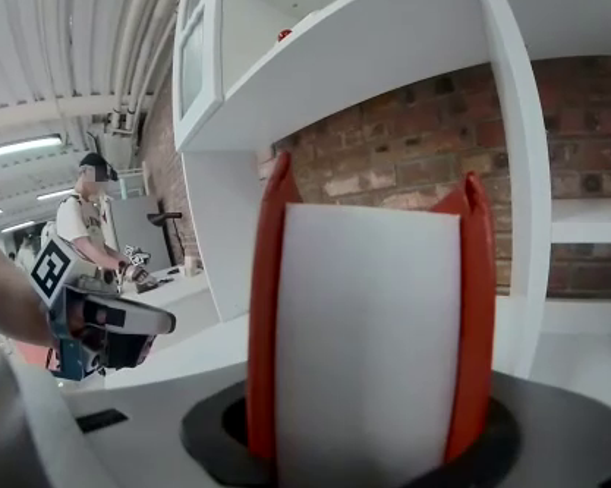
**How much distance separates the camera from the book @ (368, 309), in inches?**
Seen from the camera, the book @ (368, 309) lies at a depth of 2.4 in.

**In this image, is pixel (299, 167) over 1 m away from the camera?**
no

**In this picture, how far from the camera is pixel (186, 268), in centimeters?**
The z-distance from the camera to pixel (186, 268) is 150.0 cm.

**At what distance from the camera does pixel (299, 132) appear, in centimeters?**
From the lens, pixel (299, 132) is about 65.7 cm away.

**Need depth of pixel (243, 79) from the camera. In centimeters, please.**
Looking through the camera, pixel (243, 79) is about 30.8 cm away.

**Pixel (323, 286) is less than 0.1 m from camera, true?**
yes

